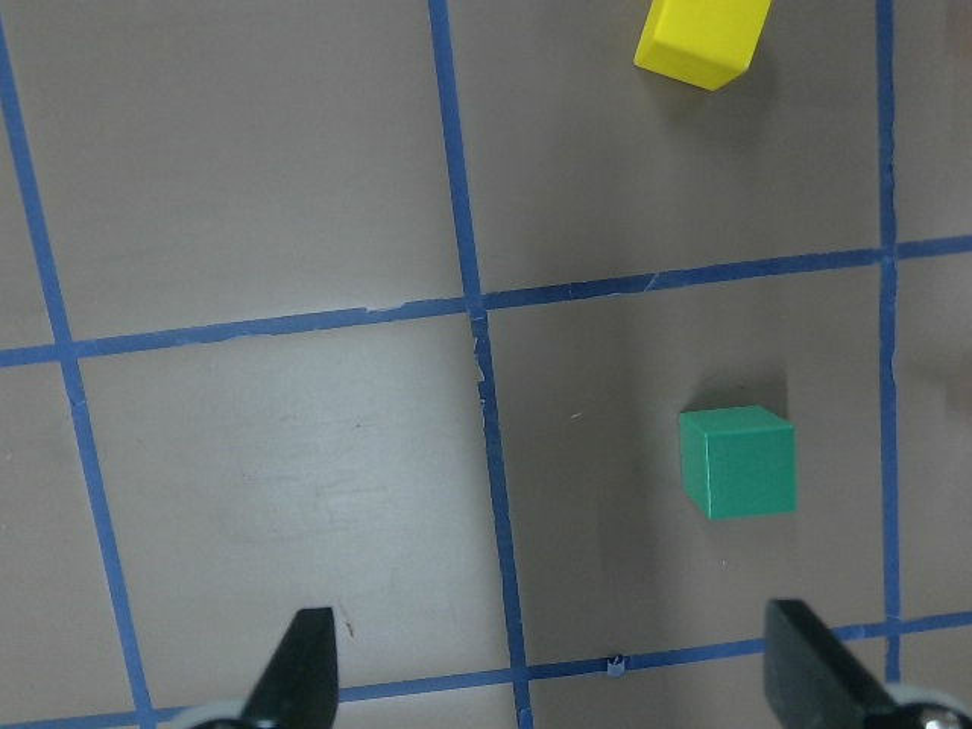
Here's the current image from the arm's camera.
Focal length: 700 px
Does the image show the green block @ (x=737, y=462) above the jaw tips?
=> yes
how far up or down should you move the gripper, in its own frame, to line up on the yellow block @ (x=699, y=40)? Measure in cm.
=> up by 19.4
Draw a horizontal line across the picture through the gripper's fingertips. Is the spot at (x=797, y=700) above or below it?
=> below
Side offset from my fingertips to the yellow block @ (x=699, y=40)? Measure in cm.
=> right by 8.7
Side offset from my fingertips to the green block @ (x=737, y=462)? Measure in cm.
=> right by 11.8
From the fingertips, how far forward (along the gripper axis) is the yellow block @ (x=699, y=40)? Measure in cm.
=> 20.5
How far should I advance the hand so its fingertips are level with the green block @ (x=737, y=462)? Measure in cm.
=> 21.8
